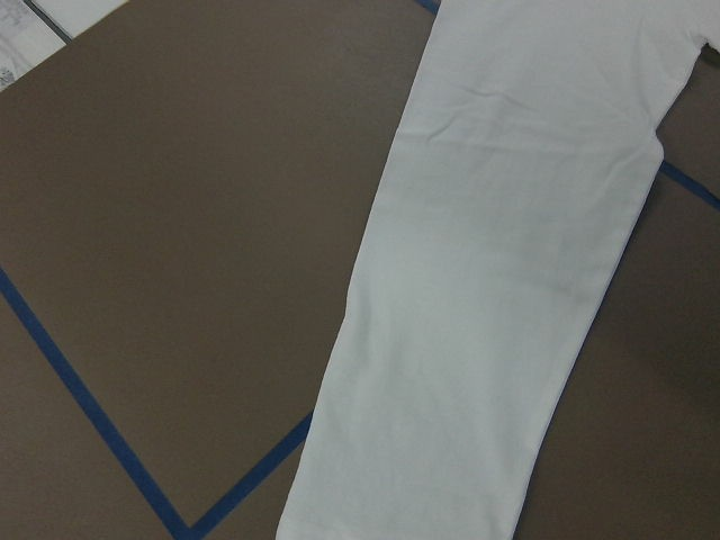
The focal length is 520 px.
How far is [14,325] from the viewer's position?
36.9 cm

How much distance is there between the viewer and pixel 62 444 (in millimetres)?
337

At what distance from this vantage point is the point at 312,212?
15.03 inches

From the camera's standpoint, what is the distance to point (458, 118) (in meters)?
0.40

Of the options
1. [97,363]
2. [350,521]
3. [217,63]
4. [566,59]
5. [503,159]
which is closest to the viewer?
[350,521]

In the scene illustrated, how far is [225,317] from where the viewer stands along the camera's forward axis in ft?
1.18

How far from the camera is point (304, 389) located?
1.108ft

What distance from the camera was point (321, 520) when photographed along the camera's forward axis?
0.31 metres

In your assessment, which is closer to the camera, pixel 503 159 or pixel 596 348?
pixel 596 348

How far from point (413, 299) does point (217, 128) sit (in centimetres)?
20.9

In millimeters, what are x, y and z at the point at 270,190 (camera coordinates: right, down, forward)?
(-67, -62, 391)

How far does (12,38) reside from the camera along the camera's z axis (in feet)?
1.99

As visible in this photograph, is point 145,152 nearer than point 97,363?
No

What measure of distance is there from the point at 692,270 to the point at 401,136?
220mm

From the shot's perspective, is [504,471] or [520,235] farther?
[520,235]

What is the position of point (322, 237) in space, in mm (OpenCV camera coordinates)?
(-27, -25, 374)

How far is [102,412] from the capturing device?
1.123 ft

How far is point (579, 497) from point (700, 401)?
95 millimetres

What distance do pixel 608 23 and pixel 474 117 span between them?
0.14m

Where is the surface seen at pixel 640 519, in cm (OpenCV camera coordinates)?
(15.9, 14.0, 29.6)

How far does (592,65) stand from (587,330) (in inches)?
8.35

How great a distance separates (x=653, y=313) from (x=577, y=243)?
64 mm

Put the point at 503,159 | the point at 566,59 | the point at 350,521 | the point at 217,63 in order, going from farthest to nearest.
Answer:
the point at 217,63, the point at 566,59, the point at 503,159, the point at 350,521
